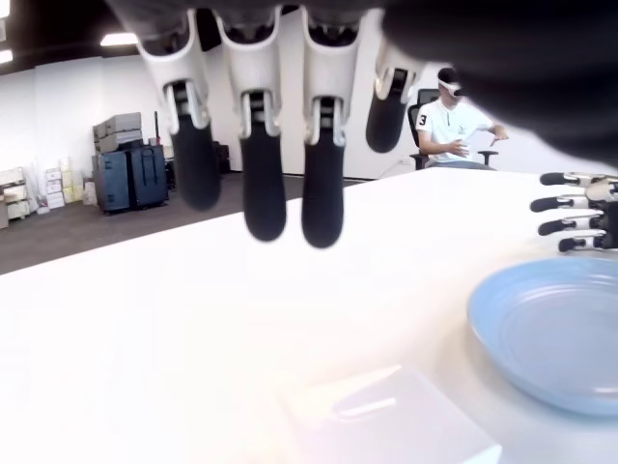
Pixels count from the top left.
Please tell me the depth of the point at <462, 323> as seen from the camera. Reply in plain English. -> The point at <462, 323> lies at roughly 23.1 centimeters from the camera.
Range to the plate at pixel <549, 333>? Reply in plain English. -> The plate at pixel <549, 333> appears at a camera distance of 19.2 centimeters.
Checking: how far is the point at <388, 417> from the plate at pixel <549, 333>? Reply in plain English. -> A string stretched from the point at <388, 417> to the plate at pixel <549, 333> would measure 11.2 centimeters.
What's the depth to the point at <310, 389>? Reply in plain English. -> The range from the camera to the point at <310, 389> is 18.5 centimeters.
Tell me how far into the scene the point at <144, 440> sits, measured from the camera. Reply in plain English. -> The point at <144, 440> lies at roughly 14.8 centimeters from the camera.
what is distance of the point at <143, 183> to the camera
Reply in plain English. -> The point at <143, 183> lies at roughly 446.0 centimeters from the camera.
